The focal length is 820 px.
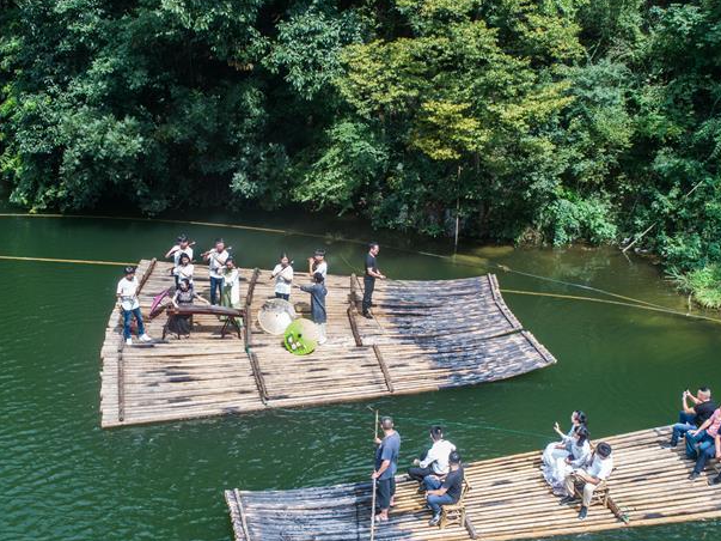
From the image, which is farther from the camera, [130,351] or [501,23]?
[501,23]

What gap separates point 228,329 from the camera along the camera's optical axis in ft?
63.5

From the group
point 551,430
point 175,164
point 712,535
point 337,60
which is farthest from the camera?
point 175,164

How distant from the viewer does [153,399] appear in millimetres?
16742

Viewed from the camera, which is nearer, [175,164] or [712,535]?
[712,535]

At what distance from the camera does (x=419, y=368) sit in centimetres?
1854

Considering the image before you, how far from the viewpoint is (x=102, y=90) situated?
27543 mm

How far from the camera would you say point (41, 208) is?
30851mm

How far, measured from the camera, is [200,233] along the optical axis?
2853 centimetres

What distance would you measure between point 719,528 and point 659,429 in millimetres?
2483

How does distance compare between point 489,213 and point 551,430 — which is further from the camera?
point 489,213

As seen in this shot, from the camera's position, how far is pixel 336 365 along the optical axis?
18.3m

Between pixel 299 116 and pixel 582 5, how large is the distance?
10702 mm

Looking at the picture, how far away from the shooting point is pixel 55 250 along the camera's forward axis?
26.8 m

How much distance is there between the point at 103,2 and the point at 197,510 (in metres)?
20.6

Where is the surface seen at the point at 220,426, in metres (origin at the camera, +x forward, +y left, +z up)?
(16.50, 2.81, -3.13)

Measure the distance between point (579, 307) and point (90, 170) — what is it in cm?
1677

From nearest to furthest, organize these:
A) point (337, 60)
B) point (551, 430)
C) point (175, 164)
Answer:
point (551, 430)
point (337, 60)
point (175, 164)

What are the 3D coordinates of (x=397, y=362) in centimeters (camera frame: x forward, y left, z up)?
(1865, -84, -207)

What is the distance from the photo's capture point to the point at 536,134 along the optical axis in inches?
1065

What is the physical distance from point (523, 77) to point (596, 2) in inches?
260

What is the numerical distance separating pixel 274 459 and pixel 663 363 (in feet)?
32.8

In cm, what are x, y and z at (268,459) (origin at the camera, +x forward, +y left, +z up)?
(1559, 175, -357)
